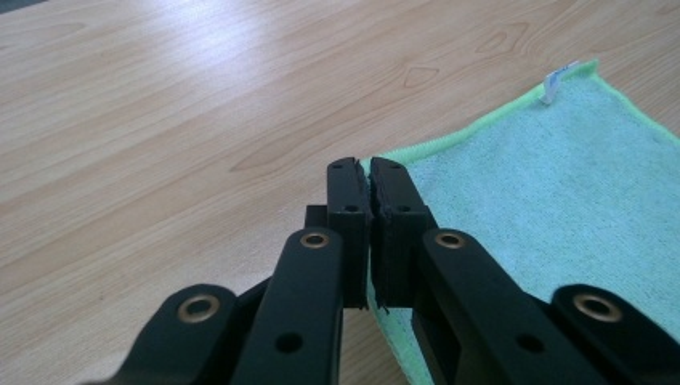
distance from the spot at (76, 297) to the spot at (297, 292) (m): 0.153
depth gap the spot at (664, 34) vs the spot at (536, 252) (m): 0.097
the spot at (515, 82) camera distance (m): 0.241
the spot at (228, 316) distance from viewpoint (m): 0.059
estimated 3D distance, the spot at (664, 34) to the spot at (228, 316) (m): 0.382
